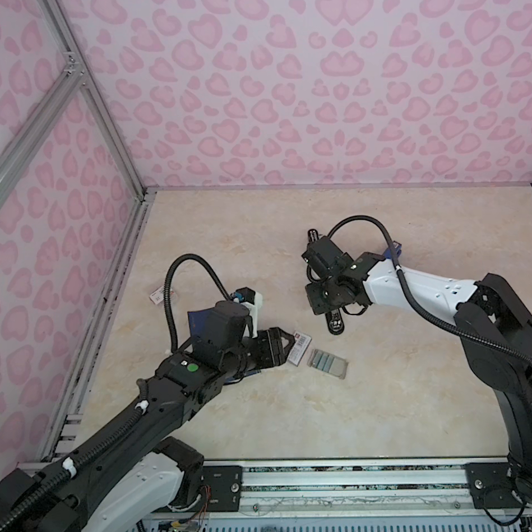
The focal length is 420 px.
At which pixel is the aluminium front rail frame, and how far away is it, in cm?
(335, 489), 75.8 cm
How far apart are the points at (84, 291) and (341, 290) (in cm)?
66.2
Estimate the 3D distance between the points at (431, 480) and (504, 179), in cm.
85.8
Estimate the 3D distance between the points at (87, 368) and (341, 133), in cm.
82.3
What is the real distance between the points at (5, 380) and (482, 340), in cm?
81.0
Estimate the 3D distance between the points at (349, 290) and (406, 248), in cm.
44.3
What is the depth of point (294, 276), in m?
1.038
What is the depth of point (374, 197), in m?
1.212
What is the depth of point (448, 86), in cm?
102.2
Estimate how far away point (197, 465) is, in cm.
66.3
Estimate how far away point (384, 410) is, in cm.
83.8
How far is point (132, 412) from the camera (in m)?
0.514
